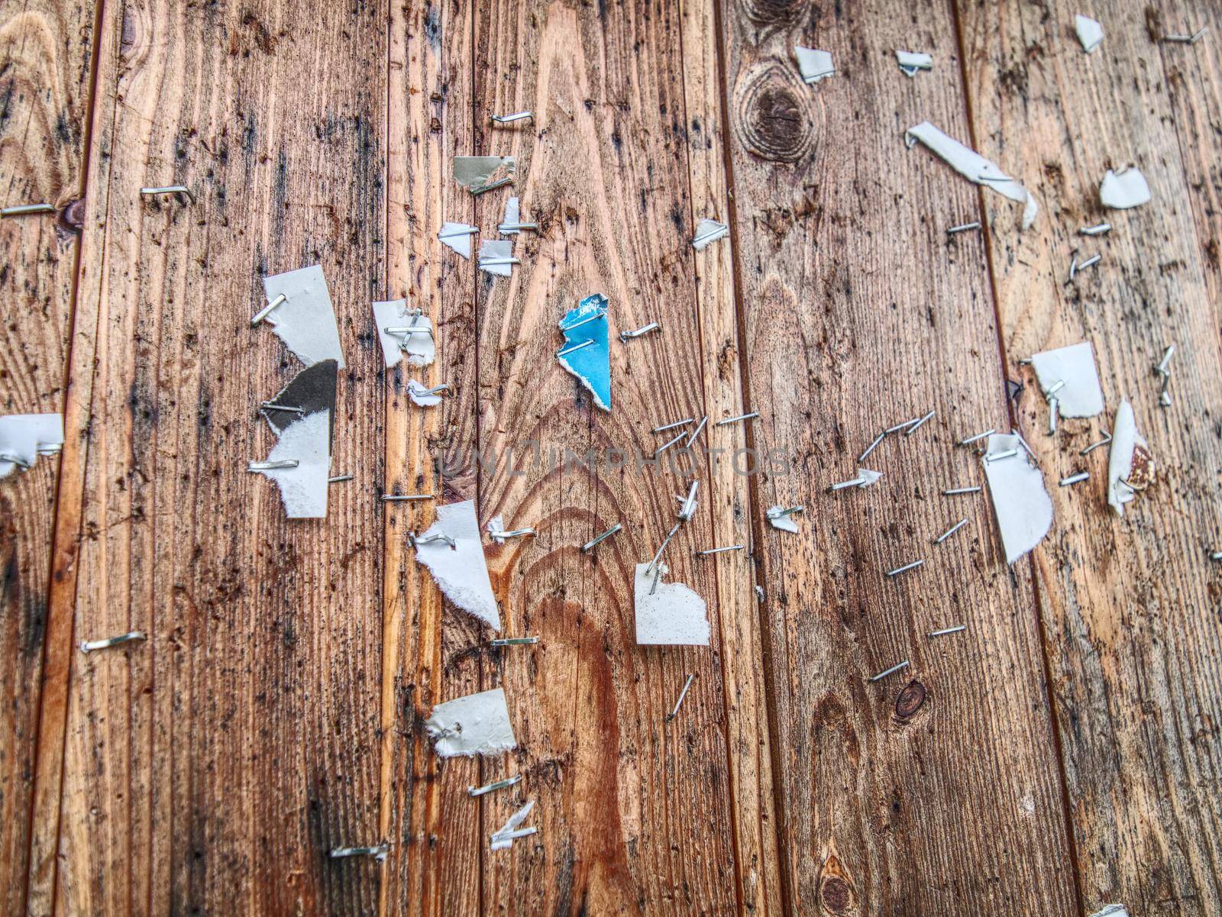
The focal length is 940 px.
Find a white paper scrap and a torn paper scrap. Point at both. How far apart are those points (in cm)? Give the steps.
White paper scrap: at (973, 166), depth ≈ 28.3 cm
Torn paper scrap: at (1017, 496), depth ≈ 27.1 cm
Gap in the image plane ≈ 9.9 cm
Depth gap = 28.3 − 27.1 = 1.2 cm
Distance = √(gap in the image plane² + depth gap²) = √(9.9² + 1.2²) = 10.0 cm
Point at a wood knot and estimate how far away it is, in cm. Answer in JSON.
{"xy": [775, 115], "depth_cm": 27.5}
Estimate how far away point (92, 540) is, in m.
0.227
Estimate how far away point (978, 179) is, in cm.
28.3
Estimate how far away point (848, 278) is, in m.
0.272
